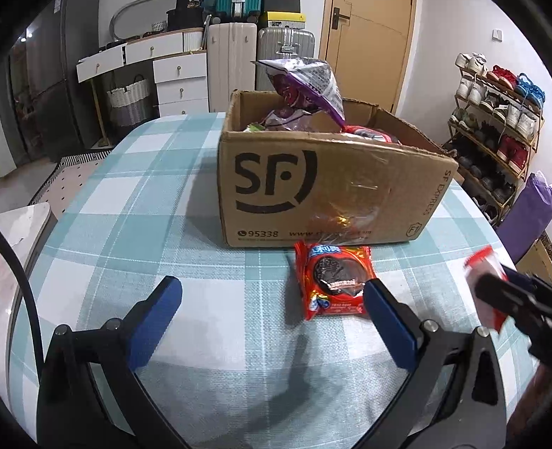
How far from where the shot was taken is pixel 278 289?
0.628 feet

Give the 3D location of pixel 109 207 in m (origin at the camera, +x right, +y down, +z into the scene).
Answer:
(-0.239, -0.022, 0.242)

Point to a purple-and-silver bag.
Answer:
(306,83)

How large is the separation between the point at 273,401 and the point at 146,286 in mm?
153

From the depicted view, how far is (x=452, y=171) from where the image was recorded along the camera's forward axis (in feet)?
0.50

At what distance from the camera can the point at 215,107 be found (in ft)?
4.89

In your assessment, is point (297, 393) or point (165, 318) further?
point (297, 393)

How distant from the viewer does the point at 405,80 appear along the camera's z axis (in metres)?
2.03

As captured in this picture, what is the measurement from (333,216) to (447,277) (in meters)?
0.18

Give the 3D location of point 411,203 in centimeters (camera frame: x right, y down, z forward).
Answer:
(13.2, -2.0, 18.1)

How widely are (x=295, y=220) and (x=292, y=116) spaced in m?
0.12

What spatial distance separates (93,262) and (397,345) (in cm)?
28.3

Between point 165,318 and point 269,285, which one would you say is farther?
point 269,285

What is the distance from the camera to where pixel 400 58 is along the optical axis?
178.8 centimetres

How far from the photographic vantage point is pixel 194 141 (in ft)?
1.25

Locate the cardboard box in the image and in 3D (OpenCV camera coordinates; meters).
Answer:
(324, 185), at (0.037, -0.030, 0.163)

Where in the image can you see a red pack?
(371,134)

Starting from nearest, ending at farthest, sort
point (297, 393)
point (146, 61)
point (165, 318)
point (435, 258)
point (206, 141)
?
point (165, 318), point (297, 393), point (435, 258), point (206, 141), point (146, 61)

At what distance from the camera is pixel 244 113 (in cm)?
26.0

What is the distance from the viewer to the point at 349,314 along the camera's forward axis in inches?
6.92
